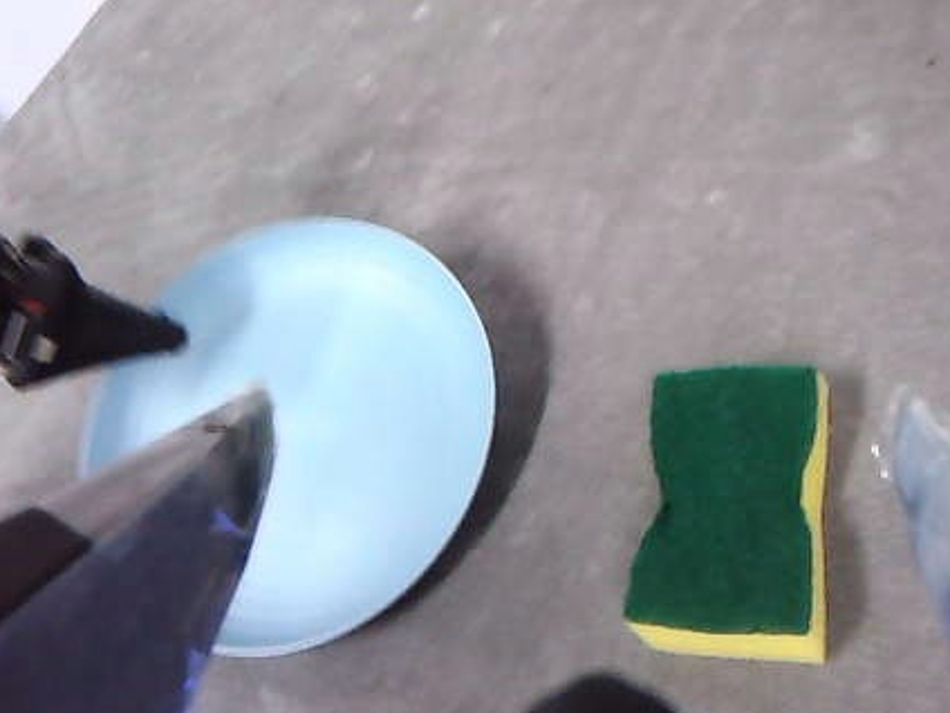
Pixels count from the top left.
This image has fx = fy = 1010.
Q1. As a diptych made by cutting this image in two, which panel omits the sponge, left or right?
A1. Left.

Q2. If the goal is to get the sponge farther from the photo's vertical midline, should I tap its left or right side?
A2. Left.

